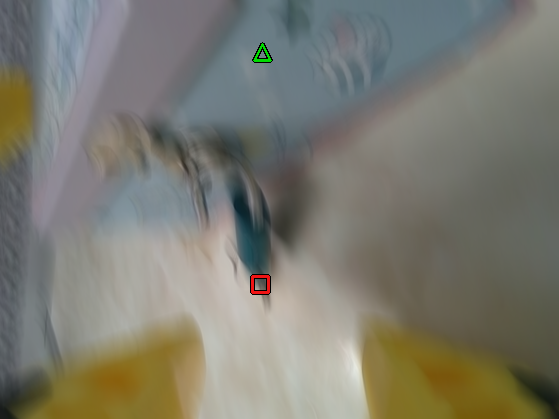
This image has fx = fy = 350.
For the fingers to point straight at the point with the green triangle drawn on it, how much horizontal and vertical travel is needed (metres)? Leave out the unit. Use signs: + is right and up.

(-0.004, +0.071)

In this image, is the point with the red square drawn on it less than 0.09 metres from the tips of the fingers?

yes

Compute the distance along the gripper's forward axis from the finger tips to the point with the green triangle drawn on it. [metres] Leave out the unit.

0.010

